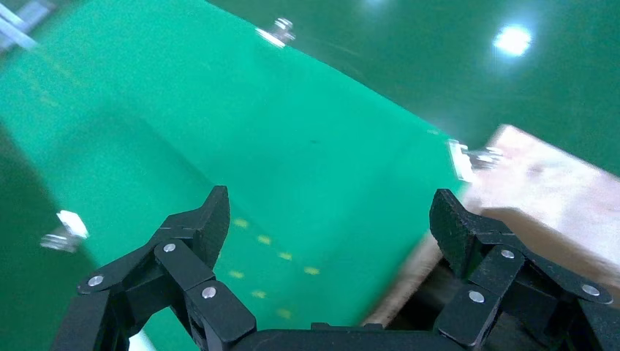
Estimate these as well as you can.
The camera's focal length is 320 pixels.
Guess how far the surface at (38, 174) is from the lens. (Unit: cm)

Approx. 81.1 cm.

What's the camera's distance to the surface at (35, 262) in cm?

Approx. 73.4 cm.

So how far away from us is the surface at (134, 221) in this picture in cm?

Approx. 68.5 cm.

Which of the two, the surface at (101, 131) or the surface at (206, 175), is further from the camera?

The surface at (101, 131).

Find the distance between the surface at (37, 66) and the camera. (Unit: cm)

Approx. 93.7 cm.

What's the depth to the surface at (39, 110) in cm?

Approx. 87.9 cm.

